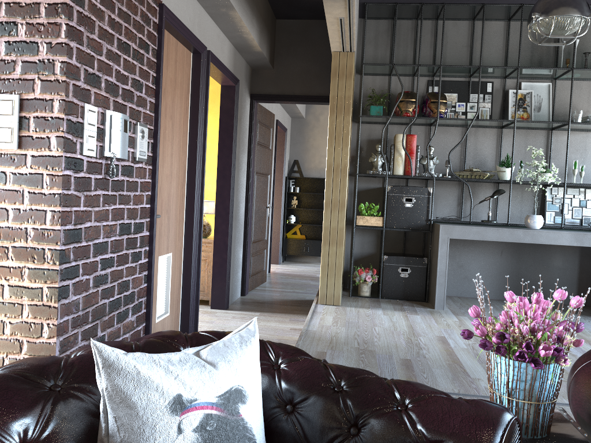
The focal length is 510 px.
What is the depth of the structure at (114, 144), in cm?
291.2
